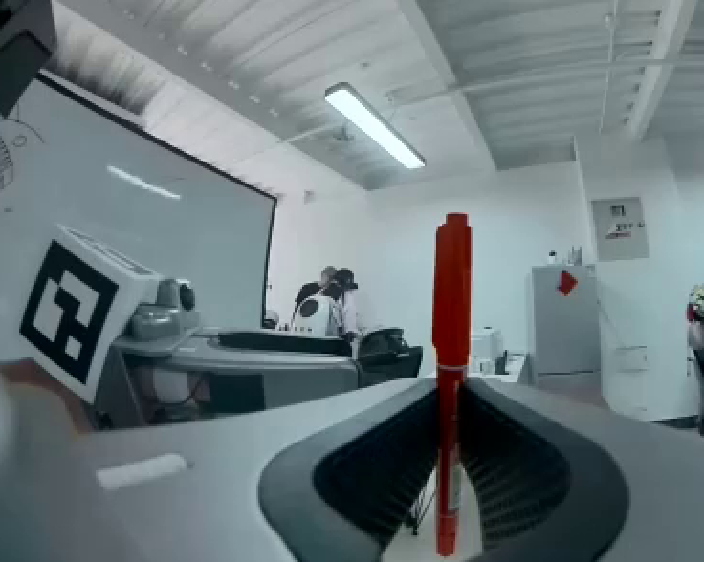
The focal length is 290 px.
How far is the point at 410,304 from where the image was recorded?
3169mm

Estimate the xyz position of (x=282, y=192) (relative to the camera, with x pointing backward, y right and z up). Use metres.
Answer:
(-4.694, -1.168, 1.395)

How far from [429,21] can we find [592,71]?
126.3 centimetres

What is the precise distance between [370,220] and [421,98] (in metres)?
2.013

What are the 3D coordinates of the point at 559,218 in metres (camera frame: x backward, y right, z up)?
(-2.179, 1.912, 0.559)

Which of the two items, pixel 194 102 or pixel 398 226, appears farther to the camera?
pixel 398 226

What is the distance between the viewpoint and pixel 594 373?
1.557 m

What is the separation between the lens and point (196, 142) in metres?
3.214

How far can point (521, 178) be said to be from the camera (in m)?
2.446

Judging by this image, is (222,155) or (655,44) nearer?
(655,44)

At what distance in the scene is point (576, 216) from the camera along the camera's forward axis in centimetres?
207.1

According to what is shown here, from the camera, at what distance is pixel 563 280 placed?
1709mm

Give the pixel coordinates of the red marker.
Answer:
[452, 329]

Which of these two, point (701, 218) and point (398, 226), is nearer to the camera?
point (701, 218)

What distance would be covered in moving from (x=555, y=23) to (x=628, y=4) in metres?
0.461

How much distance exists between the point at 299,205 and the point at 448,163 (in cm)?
251.1

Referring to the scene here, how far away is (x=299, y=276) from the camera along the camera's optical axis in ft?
14.383

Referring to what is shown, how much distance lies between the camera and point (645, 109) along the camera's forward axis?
115.2cm
